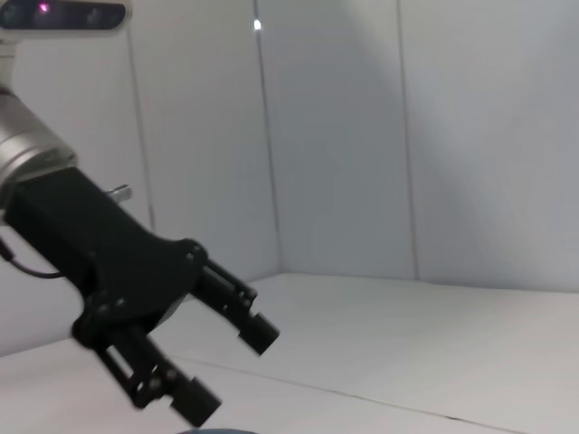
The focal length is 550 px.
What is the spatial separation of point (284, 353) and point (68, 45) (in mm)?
617

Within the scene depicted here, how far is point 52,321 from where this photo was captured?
94.8 centimetres

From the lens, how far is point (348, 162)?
3.647 feet

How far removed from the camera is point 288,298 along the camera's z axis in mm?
1068

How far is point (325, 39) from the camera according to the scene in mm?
1102

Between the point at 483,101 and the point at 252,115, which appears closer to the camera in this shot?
the point at 483,101

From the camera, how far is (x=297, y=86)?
1164mm

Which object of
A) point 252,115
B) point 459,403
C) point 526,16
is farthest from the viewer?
point 252,115

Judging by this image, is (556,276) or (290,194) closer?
(556,276)

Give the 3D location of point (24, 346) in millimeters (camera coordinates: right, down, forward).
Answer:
(-449, 213, 918)

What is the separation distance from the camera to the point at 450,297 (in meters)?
0.97

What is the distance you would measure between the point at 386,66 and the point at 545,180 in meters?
0.35

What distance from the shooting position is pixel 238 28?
117.1 centimetres

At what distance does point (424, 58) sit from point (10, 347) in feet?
2.81

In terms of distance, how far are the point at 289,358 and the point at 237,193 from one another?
0.52 metres

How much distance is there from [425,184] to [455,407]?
0.53 metres

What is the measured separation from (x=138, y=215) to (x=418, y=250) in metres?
0.53

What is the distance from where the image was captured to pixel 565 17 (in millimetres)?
829

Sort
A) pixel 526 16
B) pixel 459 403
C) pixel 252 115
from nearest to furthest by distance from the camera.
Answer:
pixel 459 403 → pixel 526 16 → pixel 252 115

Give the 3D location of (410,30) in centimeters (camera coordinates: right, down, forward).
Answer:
(20.5, -33.6, 98.6)

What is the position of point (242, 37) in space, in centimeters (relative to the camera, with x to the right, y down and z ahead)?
(-11.3, -38.8, 118.0)

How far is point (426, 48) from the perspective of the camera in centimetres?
97.3
